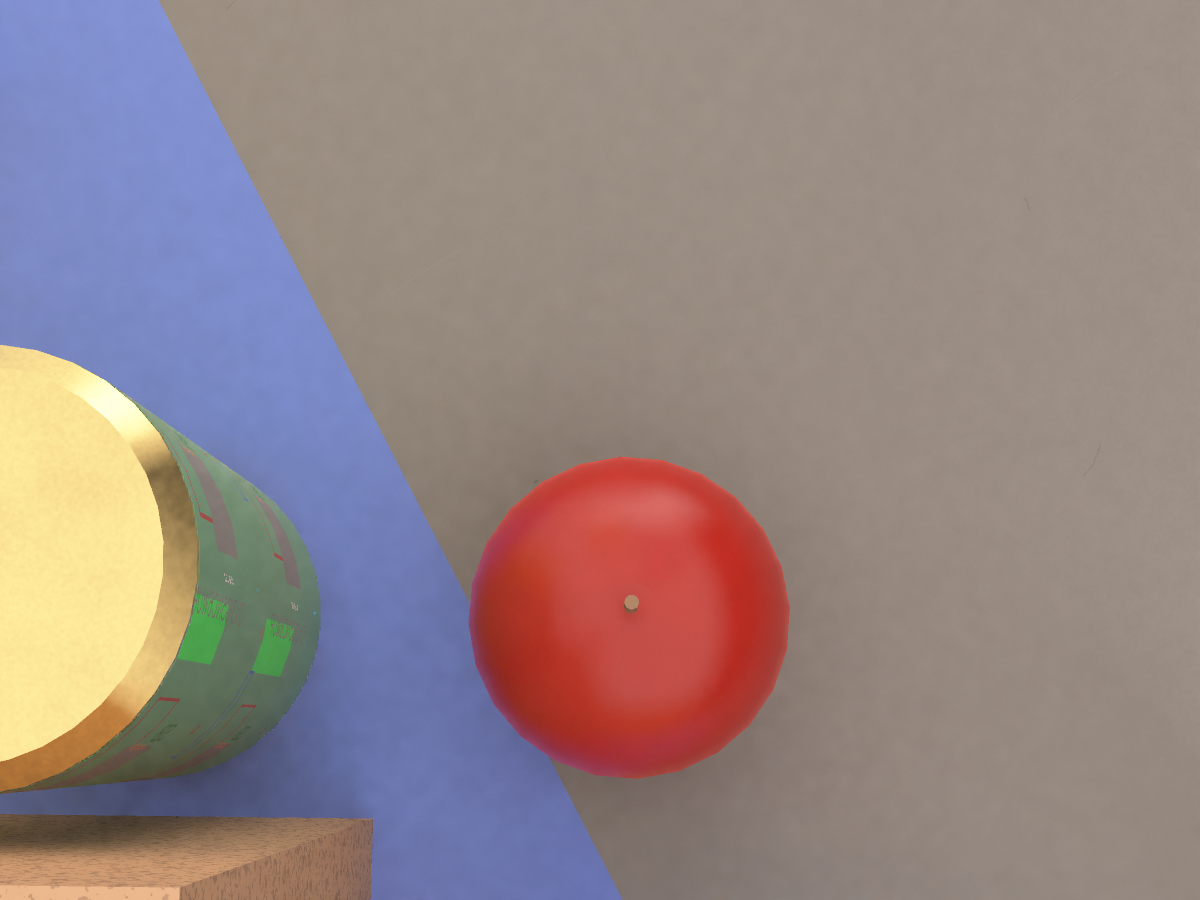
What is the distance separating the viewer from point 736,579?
12.84 inches

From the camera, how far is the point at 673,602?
0.321 meters

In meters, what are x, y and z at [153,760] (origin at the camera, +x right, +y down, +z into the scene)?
(-0.075, 0.052, 0.300)

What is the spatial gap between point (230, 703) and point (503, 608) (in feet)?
0.171

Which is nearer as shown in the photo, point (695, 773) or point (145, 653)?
point (145, 653)

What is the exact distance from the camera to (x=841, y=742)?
14.67 inches

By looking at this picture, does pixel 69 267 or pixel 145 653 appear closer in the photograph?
pixel 145 653

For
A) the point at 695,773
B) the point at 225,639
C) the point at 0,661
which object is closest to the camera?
the point at 0,661

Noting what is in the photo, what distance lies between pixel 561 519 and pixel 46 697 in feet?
0.348

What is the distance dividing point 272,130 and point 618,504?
0.422 feet

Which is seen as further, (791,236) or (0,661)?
(791,236)

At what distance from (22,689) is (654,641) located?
0.113 meters

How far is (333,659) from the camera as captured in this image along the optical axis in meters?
0.375

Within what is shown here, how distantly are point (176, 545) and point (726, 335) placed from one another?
160 millimetres

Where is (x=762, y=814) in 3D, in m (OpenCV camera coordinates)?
(0.034, 0.076, 0.370)

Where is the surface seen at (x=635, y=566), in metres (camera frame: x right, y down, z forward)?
(0.006, 0.021, 0.322)

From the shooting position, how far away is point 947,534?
0.379m

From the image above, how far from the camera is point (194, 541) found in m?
0.260

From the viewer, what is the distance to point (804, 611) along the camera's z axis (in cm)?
37.7

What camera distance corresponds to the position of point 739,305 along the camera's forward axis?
38.7cm

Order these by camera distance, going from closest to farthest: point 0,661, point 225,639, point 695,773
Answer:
point 0,661
point 225,639
point 695,773

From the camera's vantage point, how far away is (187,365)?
385 millimetres

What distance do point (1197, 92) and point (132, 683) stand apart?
268 millimetres
